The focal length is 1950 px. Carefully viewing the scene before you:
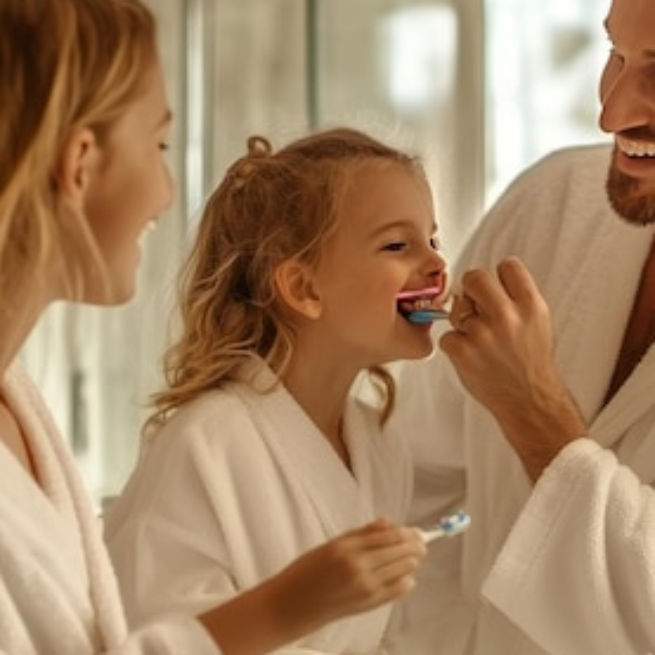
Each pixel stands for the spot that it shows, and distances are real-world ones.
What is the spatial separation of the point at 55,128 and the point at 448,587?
0.74 metres

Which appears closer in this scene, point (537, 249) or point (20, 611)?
point (20, 611)

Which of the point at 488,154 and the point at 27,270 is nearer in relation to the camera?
the point at 27,270

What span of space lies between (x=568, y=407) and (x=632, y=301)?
0.21 m

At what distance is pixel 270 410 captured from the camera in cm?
162

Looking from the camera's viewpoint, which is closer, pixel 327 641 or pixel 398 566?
pixel 398 566

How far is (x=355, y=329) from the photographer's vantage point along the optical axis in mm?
1631

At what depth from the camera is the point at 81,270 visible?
1275 mm

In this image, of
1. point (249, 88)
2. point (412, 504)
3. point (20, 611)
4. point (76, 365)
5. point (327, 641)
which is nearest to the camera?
point (20, 611)

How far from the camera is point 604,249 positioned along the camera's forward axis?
1.83 m

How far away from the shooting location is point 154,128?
4.25ft

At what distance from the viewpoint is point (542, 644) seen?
161 cm

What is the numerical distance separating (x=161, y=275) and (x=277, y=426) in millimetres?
1427

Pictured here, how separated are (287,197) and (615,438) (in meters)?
0.36

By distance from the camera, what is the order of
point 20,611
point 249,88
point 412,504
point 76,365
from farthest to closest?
1. point 249,88
2. point 76,365
3. point 412,504
4. point 20,611

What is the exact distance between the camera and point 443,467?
1874 mm

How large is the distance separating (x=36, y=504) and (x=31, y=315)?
13cm

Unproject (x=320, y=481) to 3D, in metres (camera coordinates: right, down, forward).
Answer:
(-0.01, 0.13, 1.61)

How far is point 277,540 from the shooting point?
1.57 m

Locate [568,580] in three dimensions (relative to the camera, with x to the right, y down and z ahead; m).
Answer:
(0.20, 0.21, 1.57)

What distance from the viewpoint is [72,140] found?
1.24 metres

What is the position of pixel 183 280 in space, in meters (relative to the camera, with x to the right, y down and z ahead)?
(-0.12, -0.04, 1.71)

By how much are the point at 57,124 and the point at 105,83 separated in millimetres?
44
